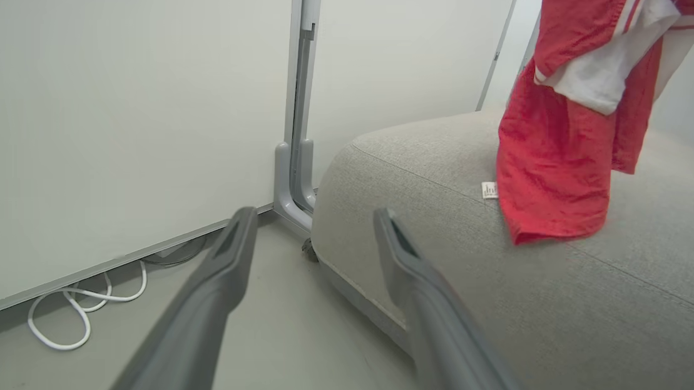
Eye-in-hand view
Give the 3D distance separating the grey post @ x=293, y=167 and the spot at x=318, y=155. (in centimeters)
roughly 8.9 centimeters

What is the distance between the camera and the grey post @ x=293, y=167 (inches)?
It's about 31.2 inches away.

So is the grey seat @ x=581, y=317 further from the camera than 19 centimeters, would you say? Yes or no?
Yes.

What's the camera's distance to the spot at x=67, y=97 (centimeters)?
39.0 centimeters or so.

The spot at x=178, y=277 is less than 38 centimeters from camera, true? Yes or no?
No.

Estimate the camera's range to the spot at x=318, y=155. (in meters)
The spot at x=318, y=155 sits about 0.846 meters away.

